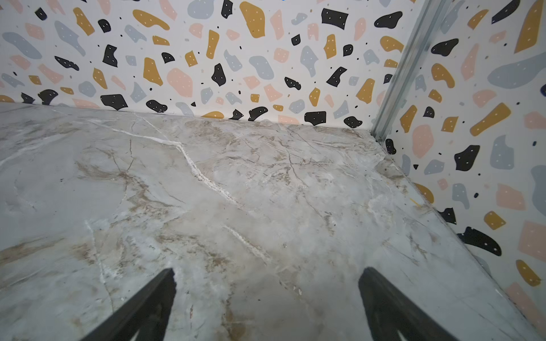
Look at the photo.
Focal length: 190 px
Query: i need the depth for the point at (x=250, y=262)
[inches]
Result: 7.9 in.
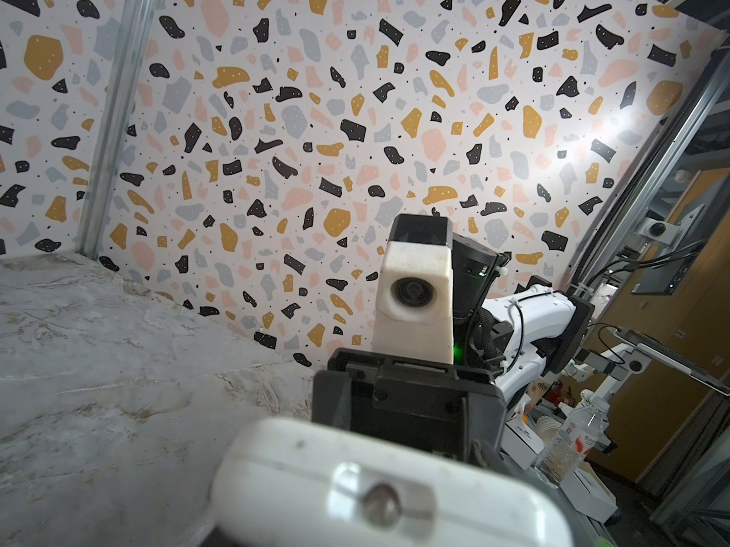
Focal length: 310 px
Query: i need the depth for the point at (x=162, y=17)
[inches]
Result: 25.3 in.
